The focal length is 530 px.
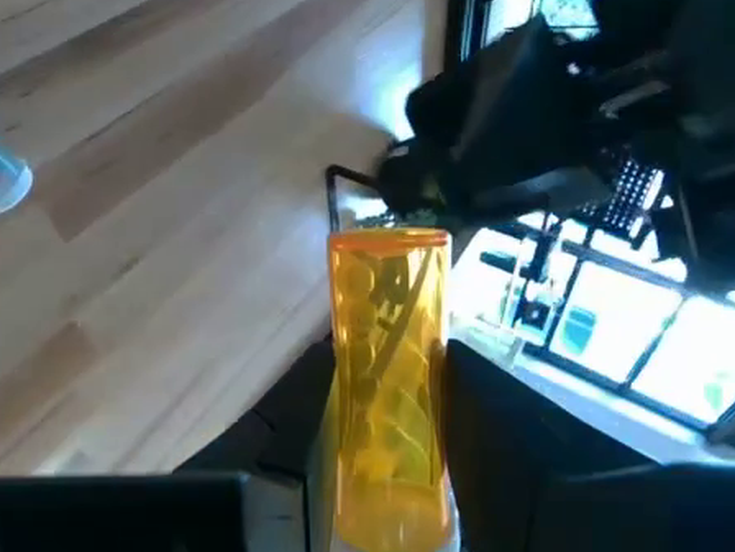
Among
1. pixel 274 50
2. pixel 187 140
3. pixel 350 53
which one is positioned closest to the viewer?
pixel 187 140

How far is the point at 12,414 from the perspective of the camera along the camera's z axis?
0.916 ft

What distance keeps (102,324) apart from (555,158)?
264 millimetres

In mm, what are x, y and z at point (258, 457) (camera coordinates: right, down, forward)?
(-13, 21, 61)

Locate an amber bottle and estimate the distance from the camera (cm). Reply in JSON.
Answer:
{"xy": [388, 393], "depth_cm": 9.7}

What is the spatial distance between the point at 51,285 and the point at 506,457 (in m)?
0.271

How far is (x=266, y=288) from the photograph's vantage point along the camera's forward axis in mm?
458

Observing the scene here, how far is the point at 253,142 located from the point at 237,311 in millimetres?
142

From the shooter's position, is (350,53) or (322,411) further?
(350,53)

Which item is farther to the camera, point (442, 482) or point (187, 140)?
point (187, 140)

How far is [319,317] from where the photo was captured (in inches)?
22.80

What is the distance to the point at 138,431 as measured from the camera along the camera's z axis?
15.01 inches

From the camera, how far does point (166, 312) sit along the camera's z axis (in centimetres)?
35.6

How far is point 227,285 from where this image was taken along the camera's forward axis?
0.405 meters

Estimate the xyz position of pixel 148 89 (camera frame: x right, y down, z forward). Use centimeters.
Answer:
(-11.6, -9.8, 27.3)

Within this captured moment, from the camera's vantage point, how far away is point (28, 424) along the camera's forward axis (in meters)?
0.292

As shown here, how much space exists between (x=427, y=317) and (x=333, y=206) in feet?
1.365

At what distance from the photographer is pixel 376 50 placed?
1.507 feet
